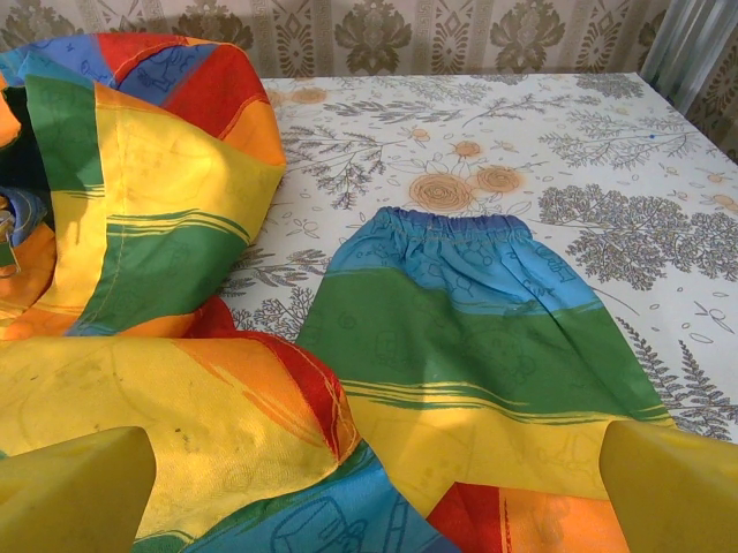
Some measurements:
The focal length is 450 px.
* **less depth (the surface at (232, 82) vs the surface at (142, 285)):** The surface at (142, 285)
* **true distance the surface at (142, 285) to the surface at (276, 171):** 90mm
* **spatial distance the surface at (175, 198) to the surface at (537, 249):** 177mm
